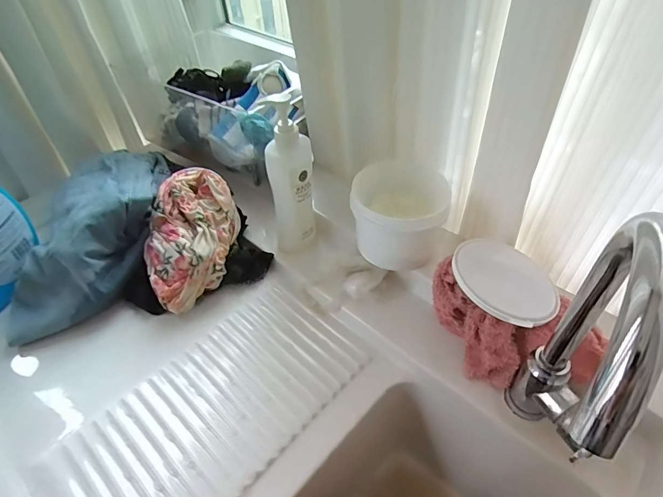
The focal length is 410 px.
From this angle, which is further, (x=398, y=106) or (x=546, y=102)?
(x=398, y=106)

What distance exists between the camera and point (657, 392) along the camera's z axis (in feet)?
1.410

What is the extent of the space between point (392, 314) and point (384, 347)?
0.044 metres

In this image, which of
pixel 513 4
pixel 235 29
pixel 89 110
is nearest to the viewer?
pixel 513 4

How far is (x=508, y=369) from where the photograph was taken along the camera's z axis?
1.494ft

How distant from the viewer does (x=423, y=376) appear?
0.505 meters

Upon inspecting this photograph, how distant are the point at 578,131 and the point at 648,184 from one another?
0.106m

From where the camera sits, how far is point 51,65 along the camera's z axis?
0.667m

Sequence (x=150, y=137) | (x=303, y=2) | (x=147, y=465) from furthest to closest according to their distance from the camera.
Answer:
(x=150, y=137) → (x=303, y=2) → (x=147, y=465)

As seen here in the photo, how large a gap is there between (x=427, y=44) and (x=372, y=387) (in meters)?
0.390

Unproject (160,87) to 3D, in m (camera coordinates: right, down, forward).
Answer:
(-0.333, -0.313, 0.811)

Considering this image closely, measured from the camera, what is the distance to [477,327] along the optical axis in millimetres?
467

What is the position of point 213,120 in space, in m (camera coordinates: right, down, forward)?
(-0.192, -0.209, 0.676)

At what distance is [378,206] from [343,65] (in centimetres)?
19.1

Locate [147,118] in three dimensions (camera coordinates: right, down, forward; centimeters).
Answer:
(-35.9, -25.3, 81.4)

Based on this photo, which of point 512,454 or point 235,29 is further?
point 235,29

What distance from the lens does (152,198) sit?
0.589 meters

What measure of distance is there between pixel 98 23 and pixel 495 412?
2.690 feet

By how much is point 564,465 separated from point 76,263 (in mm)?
602

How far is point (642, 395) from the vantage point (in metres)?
0.185

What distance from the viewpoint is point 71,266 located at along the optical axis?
527 mm

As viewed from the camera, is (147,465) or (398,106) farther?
(398,106)

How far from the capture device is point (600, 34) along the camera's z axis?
1.274 feet
